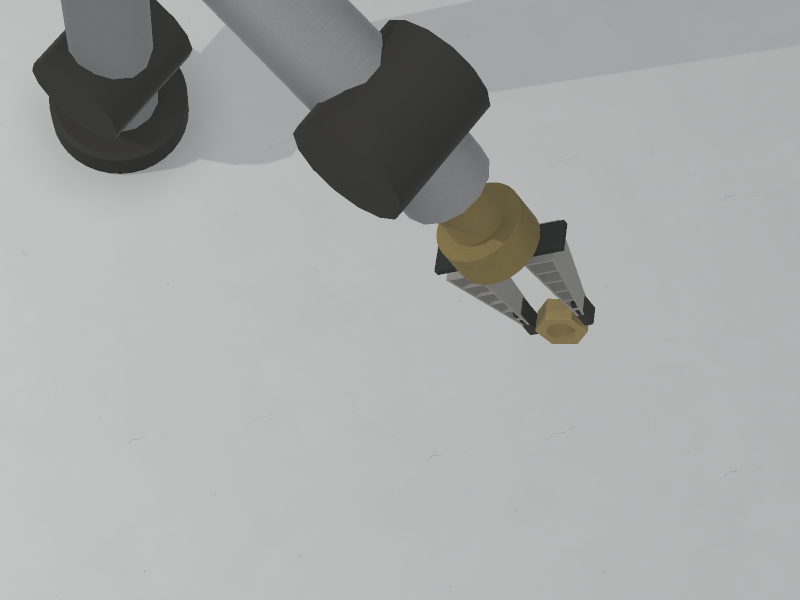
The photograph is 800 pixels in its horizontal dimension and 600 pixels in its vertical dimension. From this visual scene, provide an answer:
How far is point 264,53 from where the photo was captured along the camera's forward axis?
1.430 meters

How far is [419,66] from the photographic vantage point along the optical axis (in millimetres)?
1414

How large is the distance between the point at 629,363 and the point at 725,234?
0.456 feet

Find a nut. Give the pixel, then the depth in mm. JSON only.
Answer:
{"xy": [559, 323], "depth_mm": 1602}

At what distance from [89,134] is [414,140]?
1.690 ft

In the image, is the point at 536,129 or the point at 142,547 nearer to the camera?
the point at 142,547

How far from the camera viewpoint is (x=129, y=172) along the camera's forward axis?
73.78 inches

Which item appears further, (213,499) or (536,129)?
(536,129)

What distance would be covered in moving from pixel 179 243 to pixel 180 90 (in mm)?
124

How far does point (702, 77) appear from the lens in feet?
6.346

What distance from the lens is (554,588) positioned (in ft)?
5.846

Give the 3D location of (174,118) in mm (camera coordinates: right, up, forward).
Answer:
(-181, 146, 1859)

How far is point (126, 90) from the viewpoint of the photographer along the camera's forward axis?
5.796 feet

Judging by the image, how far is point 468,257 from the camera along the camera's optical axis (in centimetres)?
151.4

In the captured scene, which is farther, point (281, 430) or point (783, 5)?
point (783, 5)

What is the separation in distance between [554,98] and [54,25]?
419 millimetres

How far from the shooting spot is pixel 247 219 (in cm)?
187.1

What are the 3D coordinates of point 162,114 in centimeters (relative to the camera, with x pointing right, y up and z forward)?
(-19.1, 14.9, 186.0)
